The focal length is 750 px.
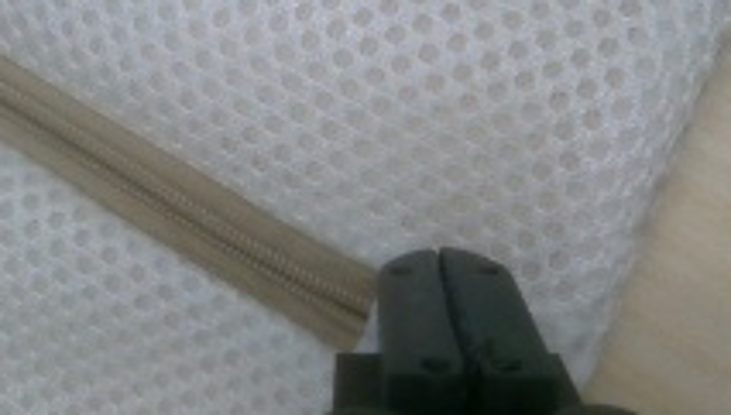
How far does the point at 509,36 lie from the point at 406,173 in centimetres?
2.2

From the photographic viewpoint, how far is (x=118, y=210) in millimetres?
106

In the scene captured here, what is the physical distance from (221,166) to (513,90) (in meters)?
0.041

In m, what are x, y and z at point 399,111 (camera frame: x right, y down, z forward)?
(0.005, -0.012, 0.099)

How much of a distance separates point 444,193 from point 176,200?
0.037 meters

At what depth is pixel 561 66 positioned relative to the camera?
99mm

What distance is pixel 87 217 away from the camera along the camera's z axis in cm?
10.5

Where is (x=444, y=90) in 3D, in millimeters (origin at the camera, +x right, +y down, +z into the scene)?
(10, -15, 99)

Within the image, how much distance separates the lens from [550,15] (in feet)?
0.342

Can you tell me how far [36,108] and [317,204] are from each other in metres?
0.048

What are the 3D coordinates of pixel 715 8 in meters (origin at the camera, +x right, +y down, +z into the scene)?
(0.050, -0.028, 0.107)

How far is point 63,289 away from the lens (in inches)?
4.11

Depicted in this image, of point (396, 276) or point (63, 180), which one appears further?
point (63, 180)

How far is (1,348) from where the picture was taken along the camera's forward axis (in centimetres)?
11.0

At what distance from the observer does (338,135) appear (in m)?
0.100

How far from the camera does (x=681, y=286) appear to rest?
0.351 feet

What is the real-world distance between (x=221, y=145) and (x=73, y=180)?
0.023m

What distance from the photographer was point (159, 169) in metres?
0.106

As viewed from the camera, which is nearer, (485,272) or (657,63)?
(485,272)
